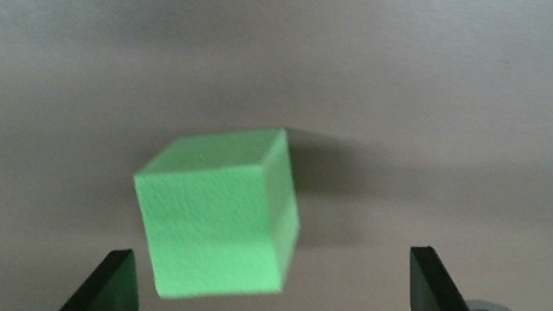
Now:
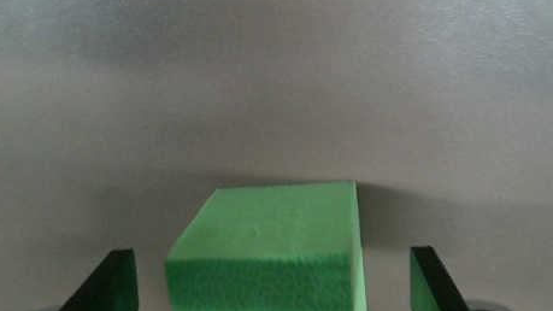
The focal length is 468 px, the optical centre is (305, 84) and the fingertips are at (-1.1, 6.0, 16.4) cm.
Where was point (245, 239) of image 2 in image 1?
[192, 163]
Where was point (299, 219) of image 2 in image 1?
[234, 150]
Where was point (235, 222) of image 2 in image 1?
[191, 154]
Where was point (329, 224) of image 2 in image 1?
[254, 151]
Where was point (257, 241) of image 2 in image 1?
[200, 164]
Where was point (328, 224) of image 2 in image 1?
[253, 151]
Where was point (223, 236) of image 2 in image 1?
[178, 163]
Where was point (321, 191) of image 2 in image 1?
[259, 134]
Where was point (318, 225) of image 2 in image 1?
[246, 152]
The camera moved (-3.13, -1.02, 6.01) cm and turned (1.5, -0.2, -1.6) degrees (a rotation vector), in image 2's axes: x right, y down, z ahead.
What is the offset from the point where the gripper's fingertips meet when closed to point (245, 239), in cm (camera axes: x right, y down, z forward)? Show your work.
Same point in image 1: (192, 163)
Lens distortion: small
Without the rotation = (192, 163) rotated by (-1.5, 0.2, 1.6) degrees = (191, 172)
Disparity in y = 172 - 239 = -67 px
Pixels from centre = 172 - 84 = 88 px
Depth = (focal length * move down - pixels from centre * move ahead) / disparity = (468 * (-1.02) - 88 * 6.01) / (-67) = (-477.36 - 528.88) / (-67) = -1006.24 / (-67) = 15.0 cm
Right of the camera = (x - centre x) * depth / focal length = (245 - 305) * 15.0 / 468 = -1.9 cm
Down from the camera = (y - centre y) * depth / focal length = (239 - 84) * 15.0 / 468 = 5.0 cm
From the fingertips = (right, down, depth) - fingertips = (-1.9, 5.0, 15.0) - (-1.1, 6.0, 16.4) = (-0.8, -1.0, -1.4) cm
Between the fingers? maybe
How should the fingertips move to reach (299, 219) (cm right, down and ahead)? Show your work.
Same point in image 1: (234, 150)
Lens distortion: small
Without the rotation = (234, 150) rotated by (-1.5, 0.2, 1.6) degrees = (233, 161)
Disparity in x = 233 - 299 = -66 px
Pixels from centre = 233 - 305 = -72 px
Depth = (focal length * move right - pixels from centre * move ahead) / disparity = (468 * (-3.13) - (-72) * 6.01) / (-66) = (-1464.84 - (-432.72)) / (-66) = -1032.12 / (-66) = 15.6 cm
Right of the camera = (x - centre x) * depth / focal length = (299 - 305) * 15.6 / 468 = -0.2 cm
Down from the camera = (y - centre y) * depth / focal length = (219 - 84) * 15.6 / 468 = 4.5 cm
From the fingertips = (right, down, depth) - fingertips = (-0.2, 4.5, 15.6) - (-1.1, 6.0, 16.4) = (0.9, -1.5, -0.8) cm
Between the fingers? maybe
